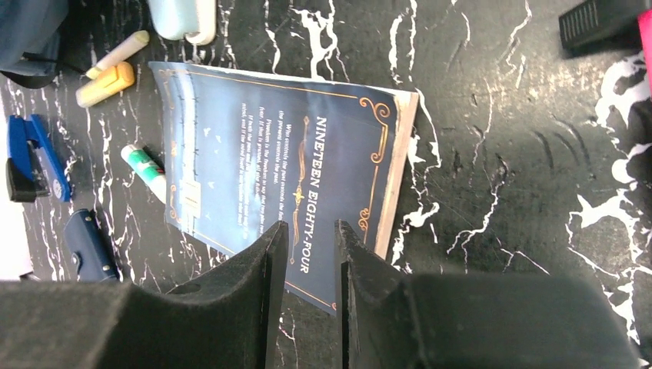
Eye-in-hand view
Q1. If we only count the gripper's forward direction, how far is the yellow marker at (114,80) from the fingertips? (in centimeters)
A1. ~21.7 cm

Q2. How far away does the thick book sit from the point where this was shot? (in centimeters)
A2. ~21.1 cm

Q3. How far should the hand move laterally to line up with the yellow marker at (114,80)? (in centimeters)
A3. left: 20.4 cm

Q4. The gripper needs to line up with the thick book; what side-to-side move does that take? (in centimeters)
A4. left: 1.7 cm

